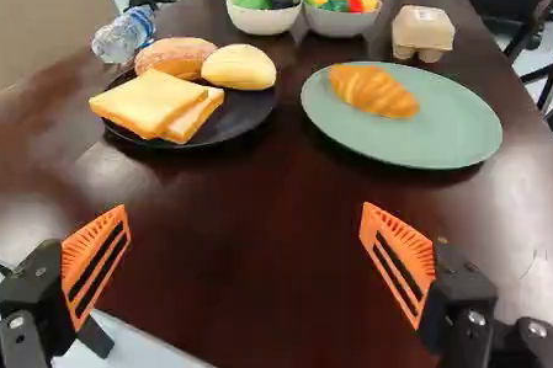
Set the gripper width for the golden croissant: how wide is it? It measures about 67 millimetres.
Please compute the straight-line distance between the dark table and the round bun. They're about 217 millimetres apart.
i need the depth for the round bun Estimated at 430 millimetres.
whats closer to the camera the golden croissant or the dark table The dark table is the nearer one.
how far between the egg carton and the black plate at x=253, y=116 Just about 363 millimetres.
